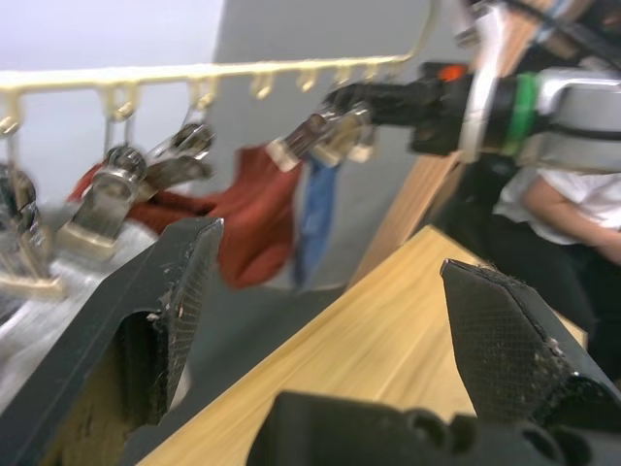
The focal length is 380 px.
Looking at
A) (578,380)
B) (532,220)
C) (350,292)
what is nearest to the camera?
(578,380)

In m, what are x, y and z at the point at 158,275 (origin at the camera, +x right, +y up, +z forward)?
(-0.028, -0.007, 0.070)

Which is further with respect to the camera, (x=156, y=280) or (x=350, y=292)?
(x=350, y=292)

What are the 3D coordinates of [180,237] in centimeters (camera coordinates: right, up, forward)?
(-2.7, 0.0, 8.1)

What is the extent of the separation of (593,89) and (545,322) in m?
0.21

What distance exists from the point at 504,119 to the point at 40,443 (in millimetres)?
265

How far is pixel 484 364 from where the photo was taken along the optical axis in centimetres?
8.4

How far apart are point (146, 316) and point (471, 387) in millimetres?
74

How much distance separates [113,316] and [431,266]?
535 millimetres

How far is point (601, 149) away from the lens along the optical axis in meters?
0.23

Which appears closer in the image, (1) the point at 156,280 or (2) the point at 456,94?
(1) the point at 156,280

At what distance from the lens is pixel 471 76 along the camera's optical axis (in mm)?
241

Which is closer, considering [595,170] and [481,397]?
[481,397]

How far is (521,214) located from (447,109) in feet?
2.65

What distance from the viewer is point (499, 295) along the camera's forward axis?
82mm

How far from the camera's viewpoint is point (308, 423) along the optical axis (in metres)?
0.05

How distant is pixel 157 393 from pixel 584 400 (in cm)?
7.5

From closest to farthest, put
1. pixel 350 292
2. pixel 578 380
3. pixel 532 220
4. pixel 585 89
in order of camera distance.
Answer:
pixel 578 380 → pixel 585 89 → pixel 350 292 → pixel 532 220

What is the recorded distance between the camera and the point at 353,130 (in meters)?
0.25

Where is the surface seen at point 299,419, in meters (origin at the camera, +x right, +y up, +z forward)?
(-0.001, -0.025, 0.051)

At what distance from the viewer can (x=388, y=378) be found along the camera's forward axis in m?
0.39

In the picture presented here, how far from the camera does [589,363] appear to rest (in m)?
0.07

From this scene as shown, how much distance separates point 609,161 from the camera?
0.23 meters
